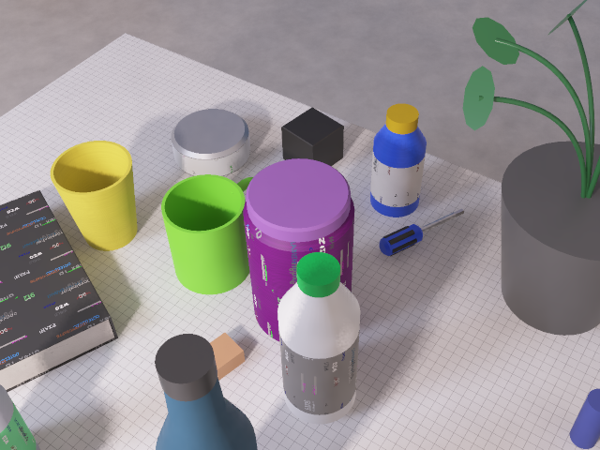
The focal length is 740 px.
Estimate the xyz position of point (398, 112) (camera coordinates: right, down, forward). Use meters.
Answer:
(0.093, -0.105, 0.696)

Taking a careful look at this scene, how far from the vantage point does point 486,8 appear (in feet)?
7.447

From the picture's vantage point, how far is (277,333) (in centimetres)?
64.4

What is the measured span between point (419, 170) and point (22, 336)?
393 mm

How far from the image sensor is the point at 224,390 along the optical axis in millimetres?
627

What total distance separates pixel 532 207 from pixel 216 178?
280 mm

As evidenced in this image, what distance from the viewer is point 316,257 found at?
1.690 feet

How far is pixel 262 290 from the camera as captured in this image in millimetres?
613

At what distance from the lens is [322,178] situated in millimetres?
583

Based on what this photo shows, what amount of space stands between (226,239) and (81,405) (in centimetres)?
18.4

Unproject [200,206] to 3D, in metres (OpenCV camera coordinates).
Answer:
(-0.096, -0.017, 0.712)

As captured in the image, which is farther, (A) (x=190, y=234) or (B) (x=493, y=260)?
(B) (x=493, y=260)

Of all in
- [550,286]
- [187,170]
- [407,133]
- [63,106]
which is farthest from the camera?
[63,106]

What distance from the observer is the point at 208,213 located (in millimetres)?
720

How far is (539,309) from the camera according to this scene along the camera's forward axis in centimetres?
63.6

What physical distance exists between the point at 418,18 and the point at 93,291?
5.917 ft

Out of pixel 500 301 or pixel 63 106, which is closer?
pixel 500 301
